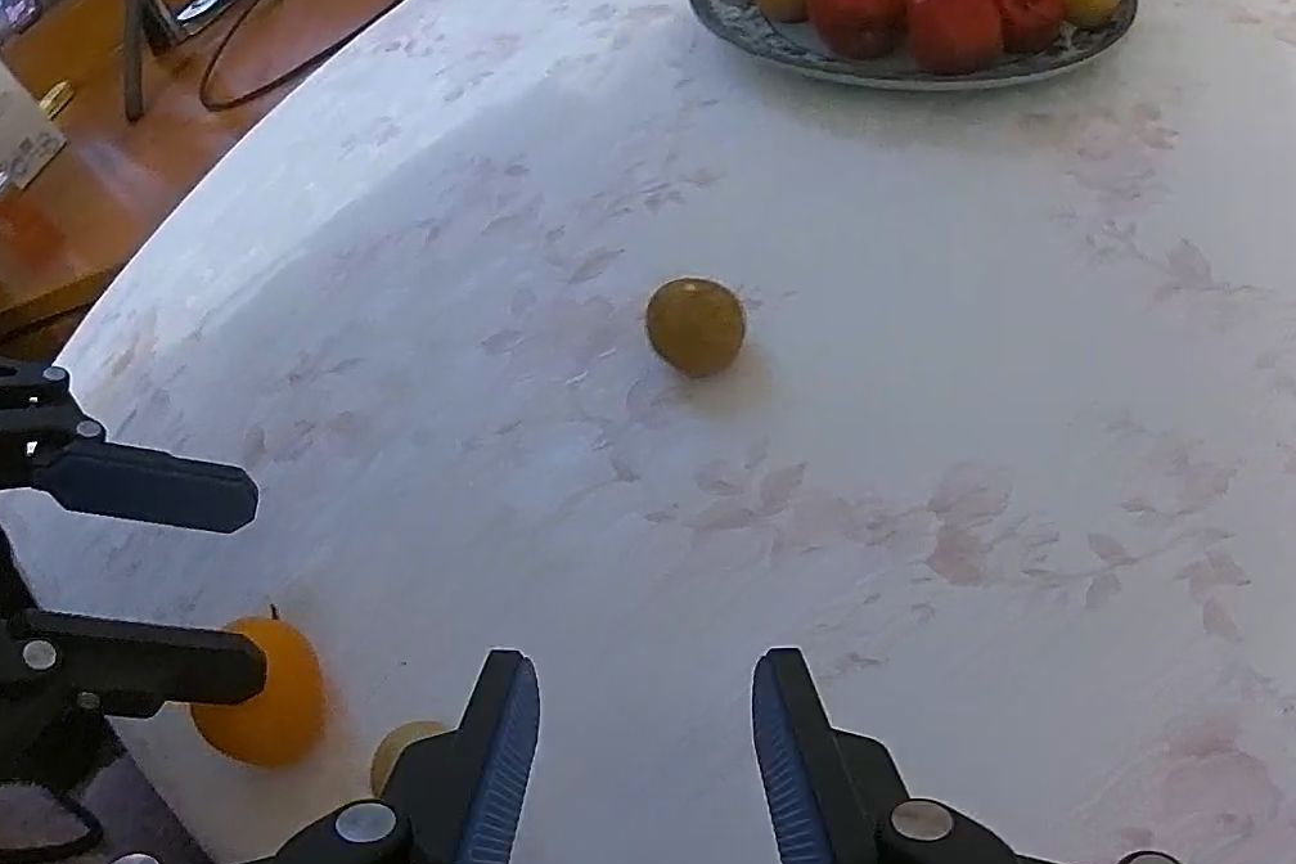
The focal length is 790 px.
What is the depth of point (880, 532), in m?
0.167
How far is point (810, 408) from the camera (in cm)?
18.6
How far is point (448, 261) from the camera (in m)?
0.247
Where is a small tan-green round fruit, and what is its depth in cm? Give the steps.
Pixel: (694, 315)
Endpoints: (695, 278), (695, 377)
Apparent span = 377 - 278 = 99 px
Actual span: about 2.4 cm
Depth = focal length * actual span / apparent span = 790 * 2.4 / 99 = 19.2 cm
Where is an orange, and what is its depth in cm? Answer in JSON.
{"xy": [279, 721], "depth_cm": 15.8}
